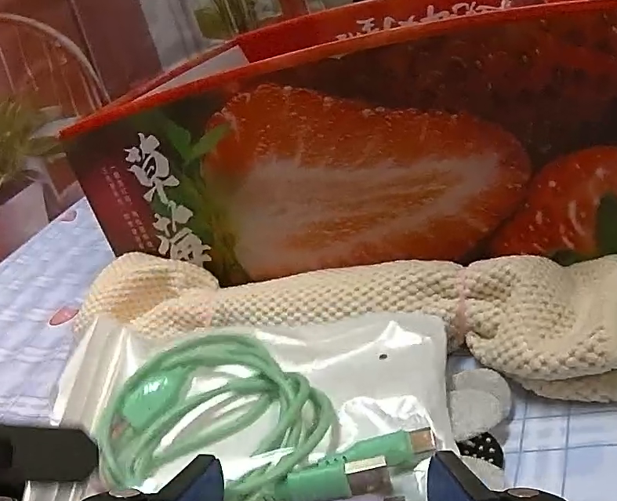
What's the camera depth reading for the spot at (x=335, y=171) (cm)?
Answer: 25.8 cm
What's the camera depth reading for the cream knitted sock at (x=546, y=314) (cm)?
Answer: 19.5 cm
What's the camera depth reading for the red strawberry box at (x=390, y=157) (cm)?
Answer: 24.4 cm
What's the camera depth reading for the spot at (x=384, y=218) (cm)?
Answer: 26.1 cm
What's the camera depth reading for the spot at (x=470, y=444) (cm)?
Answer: 16.8 cm
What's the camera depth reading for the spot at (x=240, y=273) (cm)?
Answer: 31.3 cm
